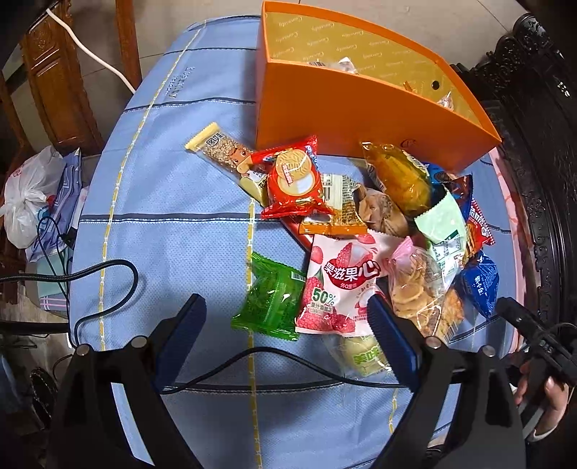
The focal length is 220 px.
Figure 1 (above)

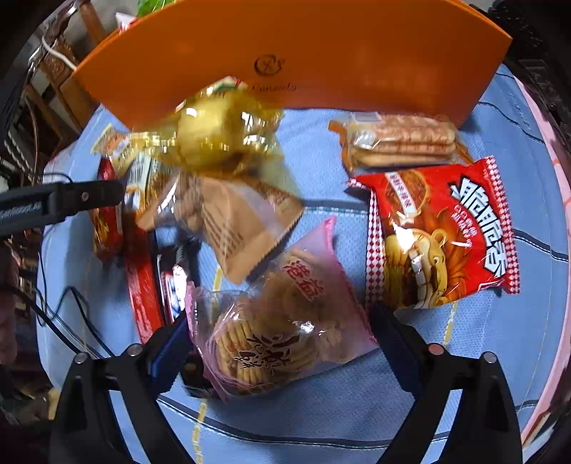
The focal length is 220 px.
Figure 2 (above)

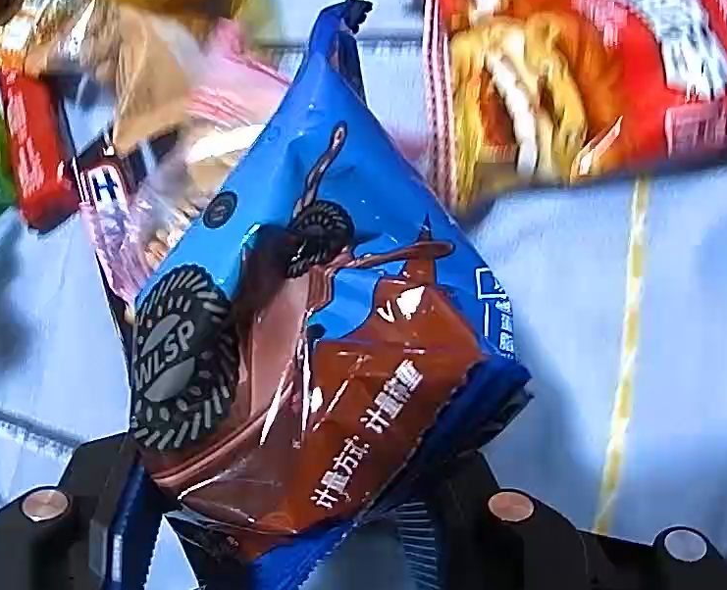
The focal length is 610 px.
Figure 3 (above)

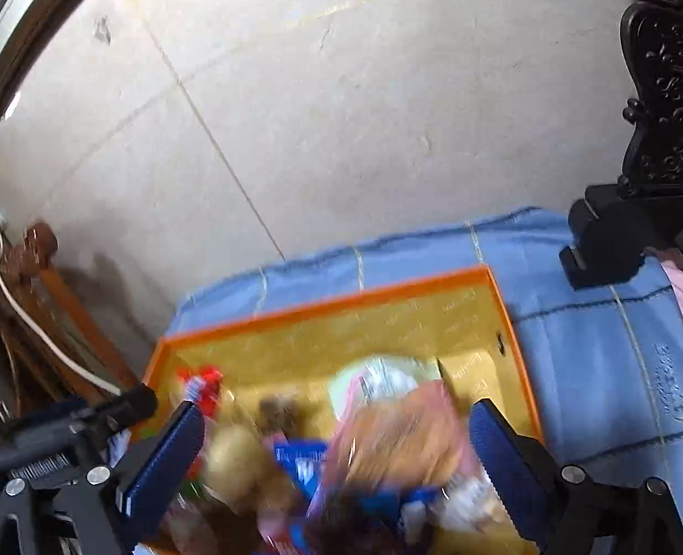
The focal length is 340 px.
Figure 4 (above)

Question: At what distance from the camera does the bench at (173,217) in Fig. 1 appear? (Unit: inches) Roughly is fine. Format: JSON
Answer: {"result_in": 8}

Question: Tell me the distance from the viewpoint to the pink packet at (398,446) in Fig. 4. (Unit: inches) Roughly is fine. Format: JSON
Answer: {"result_in": 7}

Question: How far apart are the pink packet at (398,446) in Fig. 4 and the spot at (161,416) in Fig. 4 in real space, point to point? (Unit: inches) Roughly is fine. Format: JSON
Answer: {"result_in": 10}

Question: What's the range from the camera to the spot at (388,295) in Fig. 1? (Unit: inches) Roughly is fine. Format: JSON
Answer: {"result_in": 6}

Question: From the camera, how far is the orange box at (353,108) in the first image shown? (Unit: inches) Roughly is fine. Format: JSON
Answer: {"result_in": 7}

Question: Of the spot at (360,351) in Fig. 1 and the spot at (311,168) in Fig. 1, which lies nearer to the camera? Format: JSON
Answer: {"result": "spot at (360,351) in Fig. 1"}

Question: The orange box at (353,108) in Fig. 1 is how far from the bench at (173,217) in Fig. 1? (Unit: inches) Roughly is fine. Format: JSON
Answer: {"result_in": 8}

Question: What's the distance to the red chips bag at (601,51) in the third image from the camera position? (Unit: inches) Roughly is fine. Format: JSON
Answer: {"result_in": 6}

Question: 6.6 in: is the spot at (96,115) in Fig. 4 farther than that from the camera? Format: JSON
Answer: {"result": true}

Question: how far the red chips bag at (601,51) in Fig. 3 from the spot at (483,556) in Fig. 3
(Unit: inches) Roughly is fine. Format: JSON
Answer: {"result_in": 5}

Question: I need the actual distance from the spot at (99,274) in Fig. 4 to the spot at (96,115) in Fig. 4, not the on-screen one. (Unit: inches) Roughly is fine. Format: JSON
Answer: {"result_in": 15}

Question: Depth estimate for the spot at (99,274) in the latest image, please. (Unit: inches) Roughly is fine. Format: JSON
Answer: {"result_in": 23}

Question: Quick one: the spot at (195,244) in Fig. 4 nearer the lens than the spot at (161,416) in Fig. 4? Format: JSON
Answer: {"result": false}

